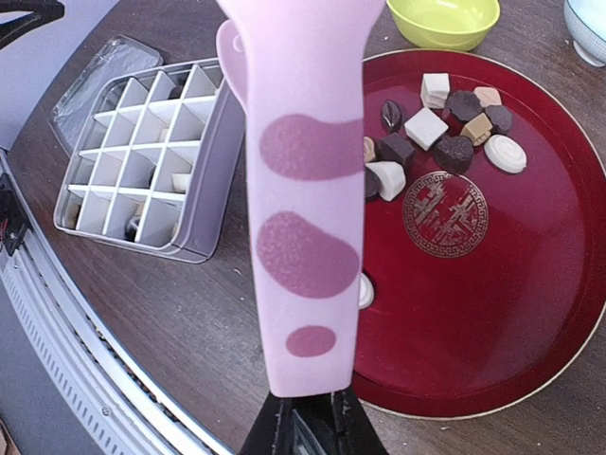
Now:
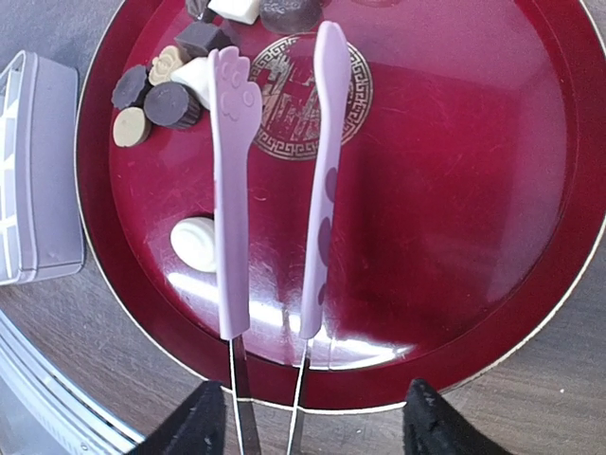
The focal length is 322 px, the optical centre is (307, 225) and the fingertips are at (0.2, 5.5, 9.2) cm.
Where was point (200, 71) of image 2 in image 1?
[394, 171]
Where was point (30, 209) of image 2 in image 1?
[196, 199]
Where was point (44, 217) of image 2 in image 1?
[203, 210]
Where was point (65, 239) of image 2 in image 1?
[208, 234]
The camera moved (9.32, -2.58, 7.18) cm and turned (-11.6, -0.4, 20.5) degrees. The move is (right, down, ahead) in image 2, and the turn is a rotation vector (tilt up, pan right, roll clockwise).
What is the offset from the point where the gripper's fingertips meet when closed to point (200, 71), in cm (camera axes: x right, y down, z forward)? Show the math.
Same point in image 1: (394, 171)
Lens distortion: too large to triangulate
Estimated depth ≈ 14.1 cm
Right of the camera ≈ -5.3 cm
Down from the camera ≈ -7.6 cm
Offset = (right, down, depth) - fingertips = (-5.3, -7.6, 14.1) - (0.2, 5.5, 9.2) = (-5.5, -13.1, 4.9) cm
Would the fingertips close on that exact spot? no
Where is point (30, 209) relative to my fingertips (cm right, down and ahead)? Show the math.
Same point in image 1: (196, 199)
Lens distortion: too large to triangulate
Estimated depth ≈ 16.1 cm
Right of the camera ≈ -18.7 cm
Down from the camera ≈ -1.0 cm
Offset = (right, down, depth) - fingertips = (-18.7, -1.0, 16.1) - (0.2, 5.5, 9.2) = (-18.9, -6.5, 6.9) cm
Would the fingertips close on that exact spot? no
